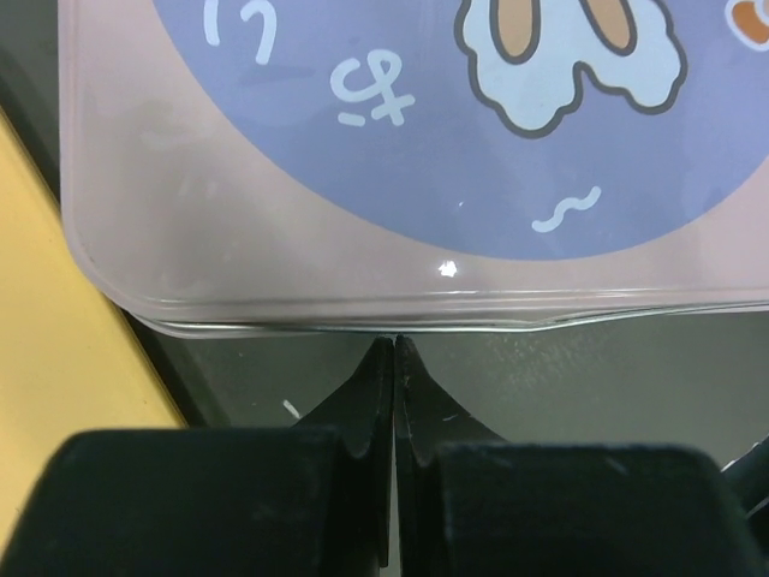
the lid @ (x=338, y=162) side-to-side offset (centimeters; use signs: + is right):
-1.3
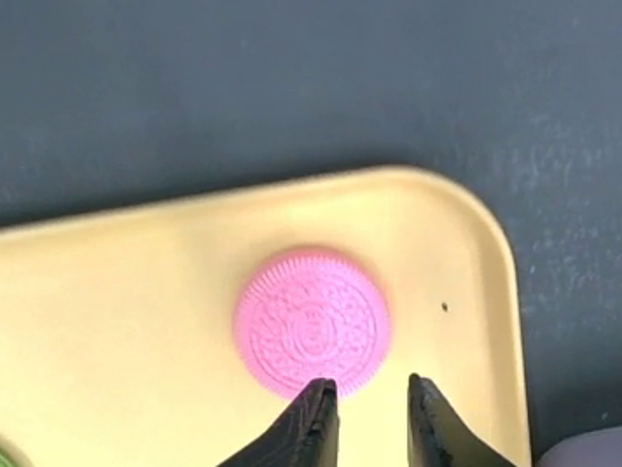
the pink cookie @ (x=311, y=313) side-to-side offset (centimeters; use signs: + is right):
-1.6
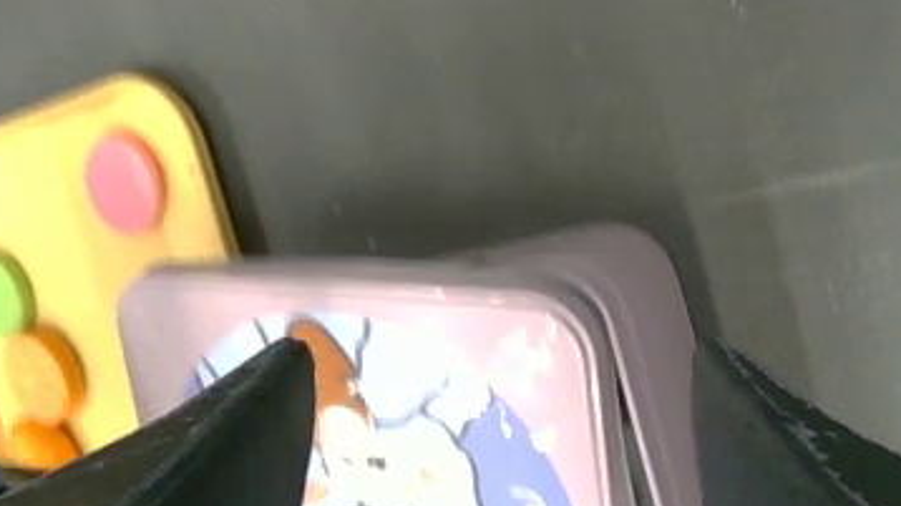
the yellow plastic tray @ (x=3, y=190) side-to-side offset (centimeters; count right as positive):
-24.8
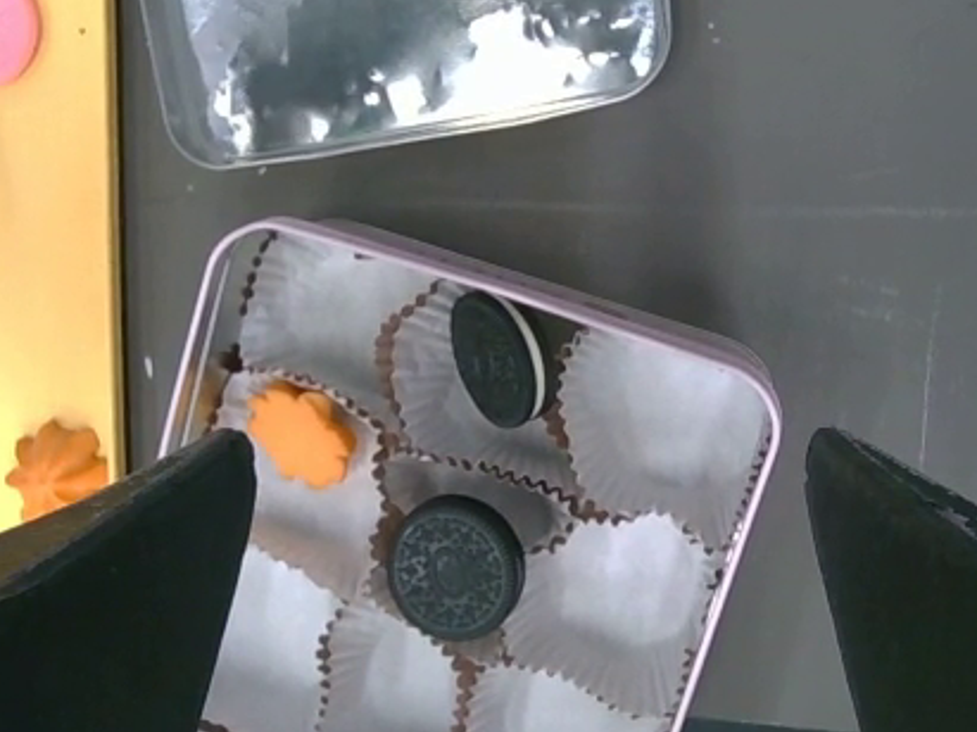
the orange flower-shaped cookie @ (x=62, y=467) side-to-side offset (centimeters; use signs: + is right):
-18.5
